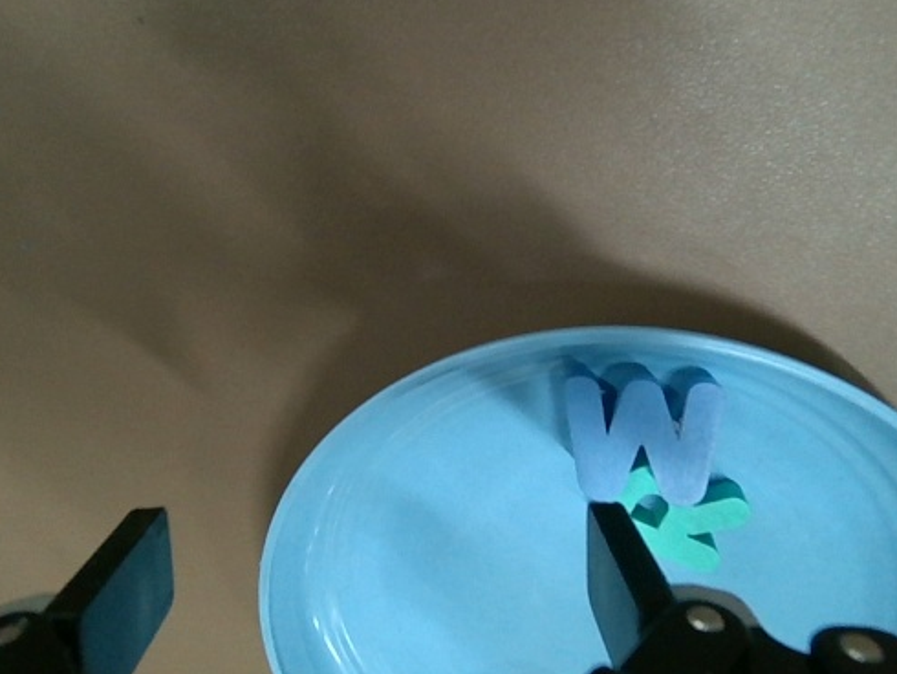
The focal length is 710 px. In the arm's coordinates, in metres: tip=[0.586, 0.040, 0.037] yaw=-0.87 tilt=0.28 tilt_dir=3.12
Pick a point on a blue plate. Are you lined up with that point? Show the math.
Blue plate: at (425, 563)
Spot straight below the gripper: (406, 442)
Error right in the image: about 0.004 m
Error up in the image: about -0.045 m
Image right, in the arm's axes = (cos(yaw), sin(yaw)) = (cos(-0.87), sin(-0.87)) = (0.645, -0.764)
Image up, in the arm's axes = (-sin(yaw), cos(yaw)) = (0.764, 0.645)
Move = error right * image right + error up * image up = 0.004 * (0.645, -0.764) + (-0.045) * (0.764, 0.645) = (-0.032, -0.032) m
Target = tip + move = (0.586, 0.040) + (-0.032, -0.032) = (0.554, 0.008) m
Distance to move = sqrt((-0.032)^2 + (-0.032)^2) = 0.045 m
Lined up (within 0.02 m)? 0.045 >= 0.02, so no
